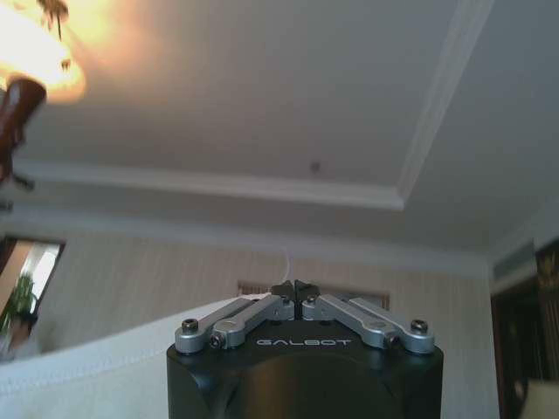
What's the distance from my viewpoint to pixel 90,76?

2.15 m

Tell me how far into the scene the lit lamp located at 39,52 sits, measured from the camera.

1.47 m

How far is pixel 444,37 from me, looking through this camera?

1.52 m

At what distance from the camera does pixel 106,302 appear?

3.92 m

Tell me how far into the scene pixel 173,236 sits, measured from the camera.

4.14 m

